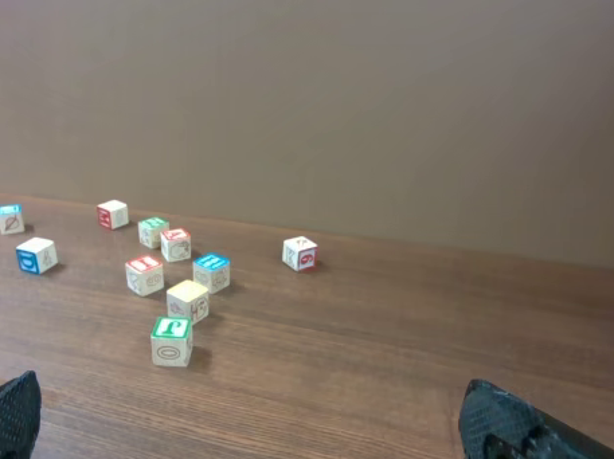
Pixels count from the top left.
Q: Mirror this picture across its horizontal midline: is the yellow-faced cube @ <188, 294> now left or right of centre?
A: Left.
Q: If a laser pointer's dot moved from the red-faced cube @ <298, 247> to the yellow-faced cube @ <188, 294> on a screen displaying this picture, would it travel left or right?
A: Left.
